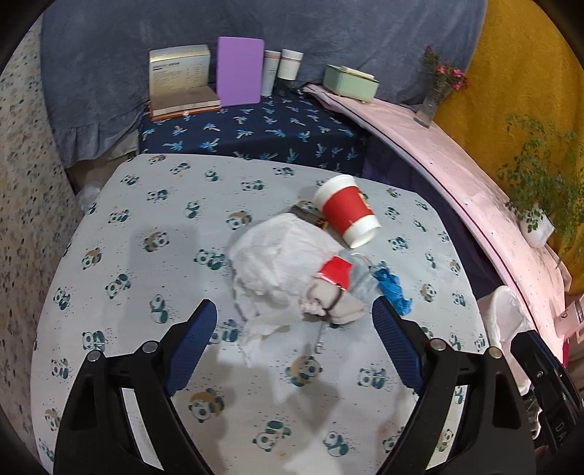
the spot at (414,326) further than 0.051 meters from cam
Answer yes or no. yes
Estimate how far from the lens the spot at (253,358) is. 0.192 meters
Quick one: the spot at (145,286) or the spot at (218,146), which is farther out from the camera? the spot at (218,146)
farther from camera: the spot at (211,344) than the spot at (444,122)? Answer yes or no. no
Could you estimate how far the spot at (349,381) is from the camera? 0.194 meters
If you measured straight from the spot at (145,286) to the spot at (349,381) with a ruler, what would you get? 0.244 meters
